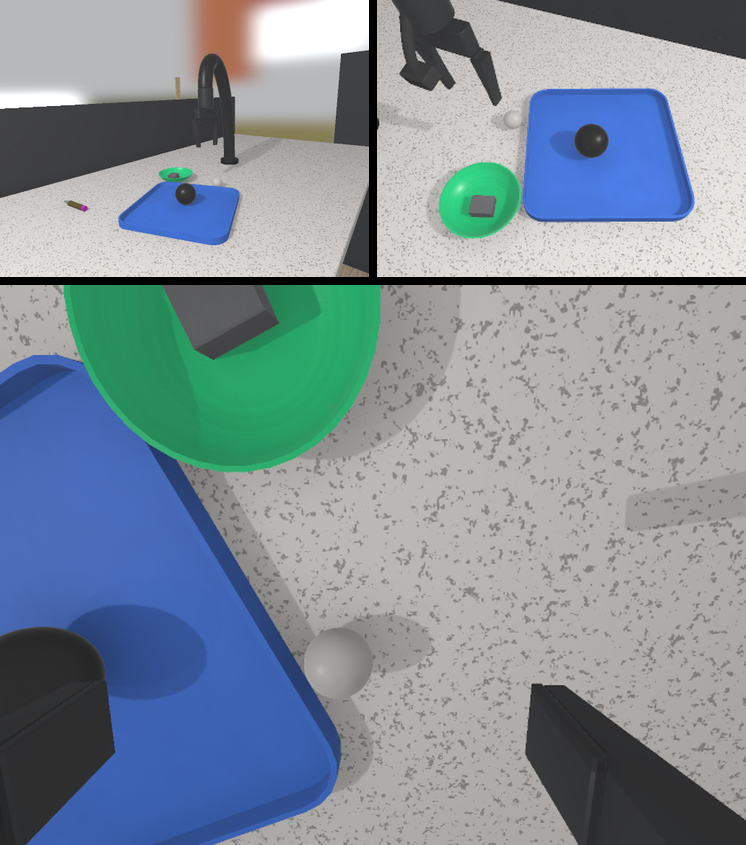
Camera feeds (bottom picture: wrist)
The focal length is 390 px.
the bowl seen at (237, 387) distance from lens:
8.0 inches
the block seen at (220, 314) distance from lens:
6.9 inches
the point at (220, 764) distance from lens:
10.7 inches
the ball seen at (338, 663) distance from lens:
8.1 inches
